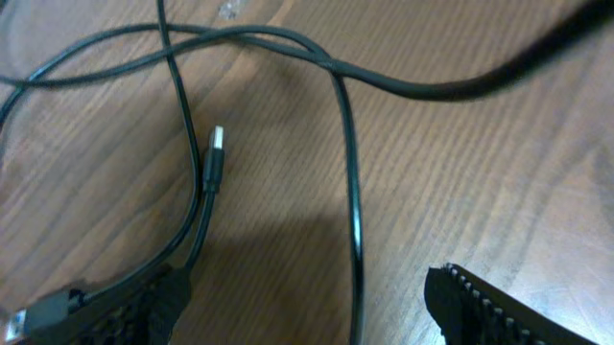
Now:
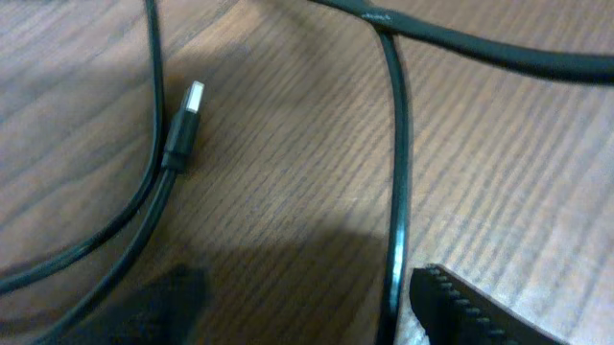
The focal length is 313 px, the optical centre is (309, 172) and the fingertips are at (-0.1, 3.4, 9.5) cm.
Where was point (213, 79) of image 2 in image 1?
[229, 118]
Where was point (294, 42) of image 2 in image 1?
[281, 84]
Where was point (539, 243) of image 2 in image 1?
[489, 206]
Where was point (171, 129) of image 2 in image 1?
[205, 164]
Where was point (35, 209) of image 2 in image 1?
[122, 234]
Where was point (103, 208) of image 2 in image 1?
[167, 227]
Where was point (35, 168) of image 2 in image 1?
[117, 205]
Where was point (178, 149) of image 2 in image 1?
[213, 178]
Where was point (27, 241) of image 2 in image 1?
[120, 257]
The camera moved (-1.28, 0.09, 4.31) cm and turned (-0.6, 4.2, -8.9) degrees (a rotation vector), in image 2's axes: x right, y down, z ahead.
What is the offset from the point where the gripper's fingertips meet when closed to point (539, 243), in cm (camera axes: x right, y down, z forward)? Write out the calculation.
In image 1: (489, 206)
Lens distortion: small
Without the rotation = (489, 206) rotated by (0.6, -4.2, 8.9) degrees = (453, 226)
Parallax in x = 453 - 539 = -86 px
Pixels from centre = 453 - 309 = 144 px
Depth = (focal length * move right - pixels from centre * move ahead) / parallax = (313 * (-1.28) - 144 * 4.31) / (-86) = (-400.64 - 620.64) / (-86) = -1021.28 / (-86) = 11.9 cm
Right of the camera: about 8.9 cm
Down from the camera: about 2.7 cm
Offset = (right, down, depth) - fingertips = (8.9, 2.7, 11.9) - (-0.1, 3.4, 9.5) = (9.0, -0.7, 2.4) cm
If I closed now, would that point be between the fingertips? no
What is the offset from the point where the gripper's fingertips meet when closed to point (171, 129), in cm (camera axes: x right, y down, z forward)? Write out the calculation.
In image 1: (205, 164)
Lens distortion: small
Without the rotation = (205, 164) rotated by (0.6, -4.2, 8.9) degrees = (182, 142)
Parallax in y = 142 - 129 = 13 px
Pixels from centre = 142 - 172 = -30 px
Depth = (focal length * move down - pixels from centre * move ahead) / parallax = (313 * 0.09 - (-30) * 4.31) / 13 = (28.17 - (-129.3)) / 13 = 157.47 / 13 = 12.1 cm
Right of the camera = (x - centre x) * depth / focal length = (171 - 309) * 12.1 / 313 = -5.3 cm
Down from the camera = (y - centre y) * depth / focal length = (129 - 172) * 12.1 / 313 = -1.7 cm
Offset = (right, down, depth) - fingertips = (-5.3, -1.7, 12.1) - (-0.1, 3.4, 9.5) = (-5.2, -5.1, 2.6) cm
If I closed now, would that point be between the fingertips? no
